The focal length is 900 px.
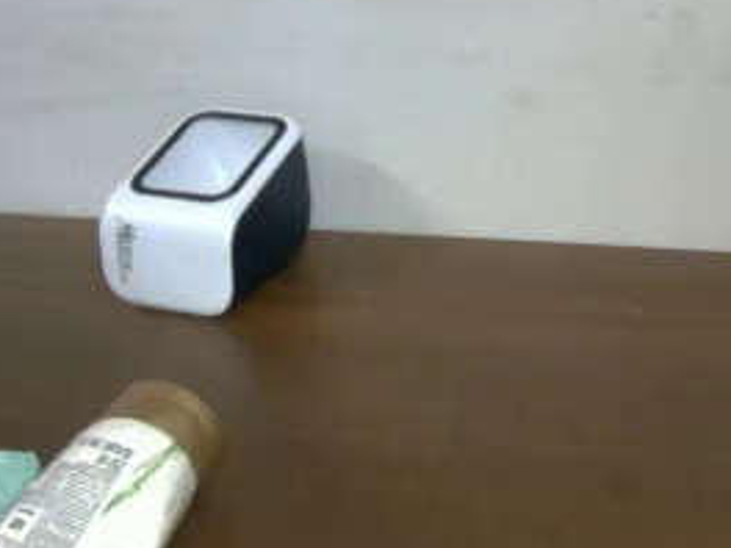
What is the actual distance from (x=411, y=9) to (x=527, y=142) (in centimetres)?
11.1

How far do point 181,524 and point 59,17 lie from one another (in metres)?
0.407

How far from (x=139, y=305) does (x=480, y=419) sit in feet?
0.797

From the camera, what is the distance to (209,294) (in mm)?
548

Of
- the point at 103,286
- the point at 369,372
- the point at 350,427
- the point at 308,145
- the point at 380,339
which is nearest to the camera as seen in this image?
the point at 350,427

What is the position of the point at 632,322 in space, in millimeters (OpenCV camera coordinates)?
(156, 28, 508)

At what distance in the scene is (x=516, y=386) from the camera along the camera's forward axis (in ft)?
1.497

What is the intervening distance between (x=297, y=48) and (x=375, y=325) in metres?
0.203

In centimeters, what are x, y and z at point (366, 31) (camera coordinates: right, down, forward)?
(0.4, -15.4, 60.1)

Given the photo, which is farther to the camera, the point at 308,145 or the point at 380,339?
the point at 308,145

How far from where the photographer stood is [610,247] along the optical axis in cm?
60.4

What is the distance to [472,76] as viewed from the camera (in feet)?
1.940

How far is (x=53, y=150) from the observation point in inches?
27.89

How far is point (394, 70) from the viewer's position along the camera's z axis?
0.607 metres

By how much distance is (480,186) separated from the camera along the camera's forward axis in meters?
0.622

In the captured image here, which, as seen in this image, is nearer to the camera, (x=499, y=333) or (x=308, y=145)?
(x=499, y=333)

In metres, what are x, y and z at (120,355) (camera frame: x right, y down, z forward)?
(-0.130, 0.046, 0.525)

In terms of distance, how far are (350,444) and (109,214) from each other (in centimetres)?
22.5

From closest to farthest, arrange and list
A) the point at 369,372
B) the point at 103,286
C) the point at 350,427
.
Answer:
the point at 350,427 → the point at 369,372 → the point at 103,286

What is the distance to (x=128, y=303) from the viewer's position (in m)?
0.583

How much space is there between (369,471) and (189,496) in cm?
7.8

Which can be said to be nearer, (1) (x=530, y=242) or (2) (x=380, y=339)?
(2) (x=380, y=339)

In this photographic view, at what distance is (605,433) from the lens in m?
0.412
